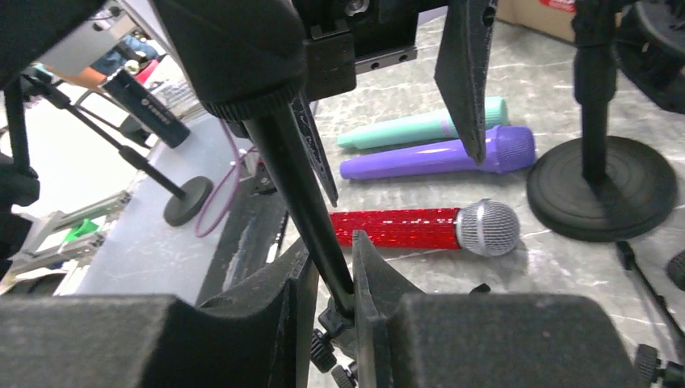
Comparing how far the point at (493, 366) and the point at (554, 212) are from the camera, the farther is the point at (554, 212).
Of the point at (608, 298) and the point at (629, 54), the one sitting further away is the point at (608, 298).
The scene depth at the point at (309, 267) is 10.7 cm.
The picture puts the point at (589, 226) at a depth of 28.4 cm.
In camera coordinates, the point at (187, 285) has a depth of 51.0 cm.
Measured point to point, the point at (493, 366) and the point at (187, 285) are 55.4 cm apart.
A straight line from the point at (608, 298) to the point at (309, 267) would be 26.1 cm long.
